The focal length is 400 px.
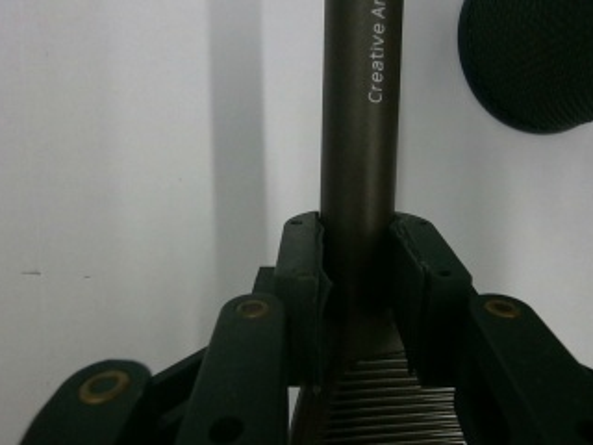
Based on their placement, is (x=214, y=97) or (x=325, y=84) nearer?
(x=325, y=84)

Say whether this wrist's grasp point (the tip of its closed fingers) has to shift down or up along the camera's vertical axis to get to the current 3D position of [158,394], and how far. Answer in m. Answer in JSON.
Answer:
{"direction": "down", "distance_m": 0.019}

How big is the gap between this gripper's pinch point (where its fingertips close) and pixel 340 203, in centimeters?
3.4

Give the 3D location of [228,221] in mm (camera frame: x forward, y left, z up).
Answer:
(163, 27, 0)

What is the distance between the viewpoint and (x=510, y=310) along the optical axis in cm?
6.4

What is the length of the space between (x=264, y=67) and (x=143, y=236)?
0.269ft

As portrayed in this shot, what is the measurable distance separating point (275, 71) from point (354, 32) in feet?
0.31

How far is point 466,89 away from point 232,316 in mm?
156

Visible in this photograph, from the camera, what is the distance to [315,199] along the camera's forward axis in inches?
6.56

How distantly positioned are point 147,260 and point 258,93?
0.259 feet

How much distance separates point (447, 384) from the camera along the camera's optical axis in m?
0.07

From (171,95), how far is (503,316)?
0.14 meters

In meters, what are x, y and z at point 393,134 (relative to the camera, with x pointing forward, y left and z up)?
(0.078, -0.019, 0.017)

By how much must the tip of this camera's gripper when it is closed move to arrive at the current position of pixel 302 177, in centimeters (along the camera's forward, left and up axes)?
(5.4, 1.3, 2.5)

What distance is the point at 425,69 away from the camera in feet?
0.56

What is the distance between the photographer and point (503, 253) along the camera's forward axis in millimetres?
177

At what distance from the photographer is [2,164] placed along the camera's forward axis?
0.502 ft

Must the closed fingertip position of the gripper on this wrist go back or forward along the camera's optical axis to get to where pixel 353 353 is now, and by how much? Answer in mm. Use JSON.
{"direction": "back", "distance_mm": 31}

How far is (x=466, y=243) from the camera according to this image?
175 millimetres

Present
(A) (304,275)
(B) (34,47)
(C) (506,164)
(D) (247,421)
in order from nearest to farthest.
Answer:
(D) (247,421) → (A) (304,275) → (B) (34,47) → (C) (506,164)

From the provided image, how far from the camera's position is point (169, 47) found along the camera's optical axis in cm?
15.9

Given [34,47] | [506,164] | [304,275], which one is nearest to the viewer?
[304,275]

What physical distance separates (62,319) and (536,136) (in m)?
0.21

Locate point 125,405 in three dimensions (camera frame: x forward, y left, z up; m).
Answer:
(0.052, 0.022, -0.023)

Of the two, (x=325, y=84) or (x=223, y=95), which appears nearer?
(x=325, y=84)

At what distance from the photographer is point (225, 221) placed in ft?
0.53

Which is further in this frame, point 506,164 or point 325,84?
point 506,164
